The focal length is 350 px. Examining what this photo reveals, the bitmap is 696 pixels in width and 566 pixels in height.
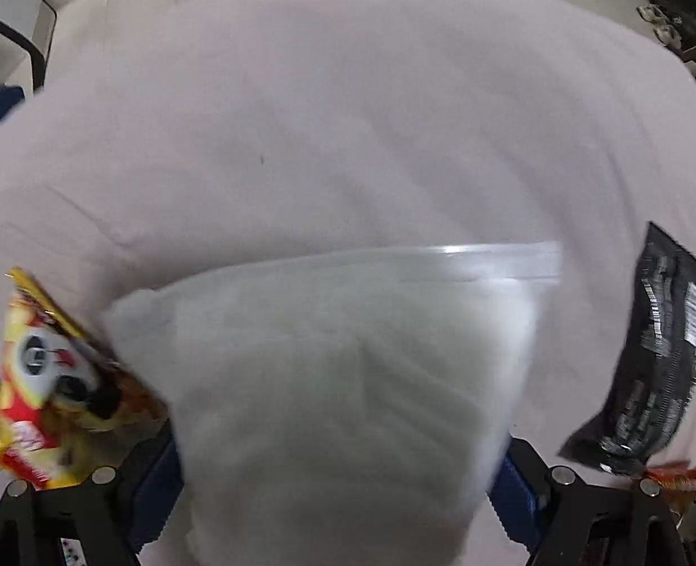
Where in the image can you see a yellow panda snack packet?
(47,380)

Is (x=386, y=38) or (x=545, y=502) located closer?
(x=545, y=502)

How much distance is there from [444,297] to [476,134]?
0.219ft

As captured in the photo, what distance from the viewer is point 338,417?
0.10 metres

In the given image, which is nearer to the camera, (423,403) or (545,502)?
(545,502)

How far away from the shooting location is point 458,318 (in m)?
0.10

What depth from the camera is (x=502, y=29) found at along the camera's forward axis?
112 millimetres

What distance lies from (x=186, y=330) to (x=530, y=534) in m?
0.11

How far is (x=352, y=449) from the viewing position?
0.09 m

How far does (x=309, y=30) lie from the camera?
0.352 feet

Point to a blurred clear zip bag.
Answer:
[329, 408]

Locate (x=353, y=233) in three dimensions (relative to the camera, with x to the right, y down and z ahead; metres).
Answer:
(0.002, -0.017, 0.118)

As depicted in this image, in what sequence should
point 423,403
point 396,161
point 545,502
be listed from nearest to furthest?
point 545,502 → point 423,403 → point 396,161

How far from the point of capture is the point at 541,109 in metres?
0.12

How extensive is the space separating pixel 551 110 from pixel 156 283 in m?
0.18

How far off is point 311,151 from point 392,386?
8.1cm

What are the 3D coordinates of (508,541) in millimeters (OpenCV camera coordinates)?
(97, 147, 143)

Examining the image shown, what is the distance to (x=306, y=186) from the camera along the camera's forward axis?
0.376 ft

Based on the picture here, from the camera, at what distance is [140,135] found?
106 mm
